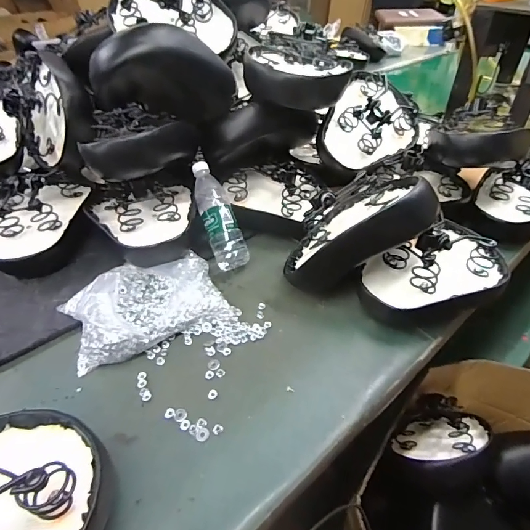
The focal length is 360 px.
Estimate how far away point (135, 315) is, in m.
0.577
